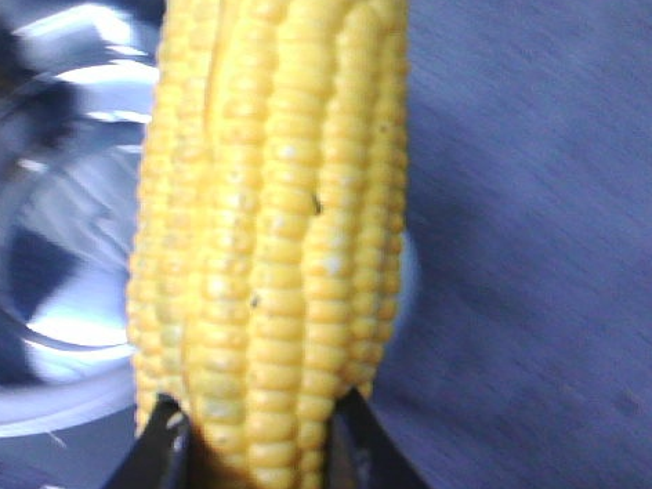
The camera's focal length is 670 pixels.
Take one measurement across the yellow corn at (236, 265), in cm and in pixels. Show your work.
Real size ≈ 4.5 cm
Edges: (131, 257), (400, 278)
Size in pixels = √((400 − 131)² + (278 − 257)²) = 270 px
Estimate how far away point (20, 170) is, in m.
0.376
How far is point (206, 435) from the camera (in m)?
0.096
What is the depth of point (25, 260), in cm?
36.5
